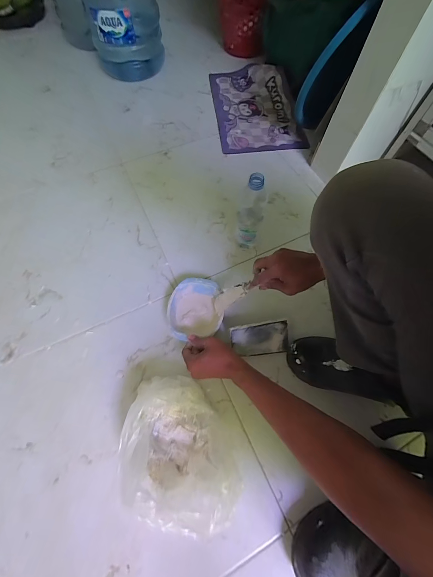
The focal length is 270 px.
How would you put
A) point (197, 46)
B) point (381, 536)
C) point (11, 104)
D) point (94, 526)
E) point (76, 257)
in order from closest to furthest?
point (381, 536) < point (94, 526) < point (76, 257) < point (11, 104) < point (197, 46)

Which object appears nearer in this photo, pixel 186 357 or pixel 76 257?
pixel 186 357

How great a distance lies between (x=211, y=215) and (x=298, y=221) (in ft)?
0.826

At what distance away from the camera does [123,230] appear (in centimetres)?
73.3

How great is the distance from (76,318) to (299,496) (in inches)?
23.01

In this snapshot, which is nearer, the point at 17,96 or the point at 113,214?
the point at 113,214

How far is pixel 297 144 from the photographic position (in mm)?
863

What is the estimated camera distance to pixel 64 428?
22.17 inches

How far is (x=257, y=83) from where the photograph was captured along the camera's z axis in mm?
973

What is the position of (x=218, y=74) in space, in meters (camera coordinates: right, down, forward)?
(0.006, -0.909, 1.015)

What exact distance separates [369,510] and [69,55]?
163.8 cm

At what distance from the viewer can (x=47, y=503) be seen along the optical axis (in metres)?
0.513

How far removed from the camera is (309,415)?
0.402 metres

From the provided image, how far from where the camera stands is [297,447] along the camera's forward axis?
37.5cm

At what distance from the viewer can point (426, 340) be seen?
1.044 feet

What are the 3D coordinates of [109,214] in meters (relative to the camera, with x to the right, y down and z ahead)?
(-0.311, -0.224, 0.750)

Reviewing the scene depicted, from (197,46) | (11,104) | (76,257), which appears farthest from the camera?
(197,46)

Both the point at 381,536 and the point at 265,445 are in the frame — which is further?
the point at 265,445

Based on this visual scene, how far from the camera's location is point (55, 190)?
0.764 m

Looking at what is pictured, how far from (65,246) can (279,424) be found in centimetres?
64.7

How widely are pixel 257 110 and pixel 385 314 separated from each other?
93.4 centimetres

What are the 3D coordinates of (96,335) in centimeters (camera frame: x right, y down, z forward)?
(-27.6, 9.9, 62.9)

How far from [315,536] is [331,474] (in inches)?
8.72
